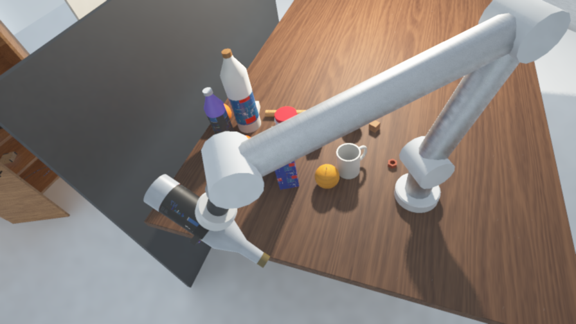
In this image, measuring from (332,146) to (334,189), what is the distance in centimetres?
17.8

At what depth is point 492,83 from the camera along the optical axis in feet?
1.951

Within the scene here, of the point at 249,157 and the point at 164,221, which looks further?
the point at 164,221

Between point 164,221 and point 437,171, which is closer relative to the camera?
point 437,171

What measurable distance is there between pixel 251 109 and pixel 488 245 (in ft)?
2.648

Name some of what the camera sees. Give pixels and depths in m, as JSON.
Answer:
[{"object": "bottle", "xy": [239, 93], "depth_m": 1.032}, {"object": "mug", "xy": [350, 166], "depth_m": 0.924}]

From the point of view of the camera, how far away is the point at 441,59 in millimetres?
515

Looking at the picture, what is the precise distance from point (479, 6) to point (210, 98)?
1.375m

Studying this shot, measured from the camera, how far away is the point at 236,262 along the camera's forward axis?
163.1 cm

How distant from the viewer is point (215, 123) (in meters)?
1.069

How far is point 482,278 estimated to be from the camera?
2.422ft

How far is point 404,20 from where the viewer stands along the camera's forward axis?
1520mm

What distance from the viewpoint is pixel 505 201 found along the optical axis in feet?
2.797

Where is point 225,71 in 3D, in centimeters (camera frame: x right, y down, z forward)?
(-19.7, -28.4, 98.7)

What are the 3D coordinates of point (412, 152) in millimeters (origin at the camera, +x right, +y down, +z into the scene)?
(307, -23, 774)

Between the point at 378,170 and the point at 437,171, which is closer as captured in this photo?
the point at 437,171

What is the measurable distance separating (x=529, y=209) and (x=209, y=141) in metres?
0.841

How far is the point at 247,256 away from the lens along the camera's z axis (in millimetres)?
690
